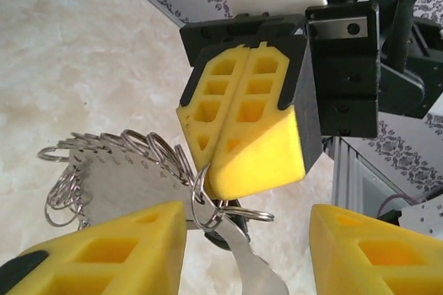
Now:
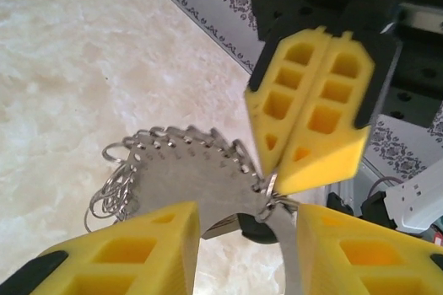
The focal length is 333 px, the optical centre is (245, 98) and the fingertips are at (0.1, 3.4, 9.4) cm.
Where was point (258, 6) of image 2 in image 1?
[190, 45]
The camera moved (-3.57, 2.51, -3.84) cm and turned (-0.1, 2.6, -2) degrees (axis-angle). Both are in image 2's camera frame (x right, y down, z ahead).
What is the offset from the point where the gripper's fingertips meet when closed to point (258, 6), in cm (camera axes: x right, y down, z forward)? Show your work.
Match in image 1: (190, 45)
Lens distortion: small
Corrected for the turn = (190, 45) rotated by (0.1, -2.6, 2) degrees = (176, 42)
Shift in x = 176 − 258 = -82 px
Pixels from centre = 176 − 245 = -69 px
Depth = (focal length × move right − pixels from centre × move ahead) ÷ shift = (333 × (-3.57) − (-69) × (-3.84)) ÷ (-82) = (-1188.81 − 264.96) ÷ (-82) = -1453.77 ÷ (-82) = 17.7 cm
Right of the camera = (x − centre x) × depth ÷ focal length = (258 − 245) × 17.7 ÷ 333 = 0.7 cm
Down from the camera = (y − centre y) × depth ÷ focal length = (6 − 98) × 17.7 ÷ 333 = -4.9 cm
From the fingertips = (right, down, depth) − fingertips = (0.7, -4.9, 17.7) − (0.1, 3.4, 9.4) = (0.6, -8.3, 8.3) cm
If I closed now, would that point be between the fingertips? no
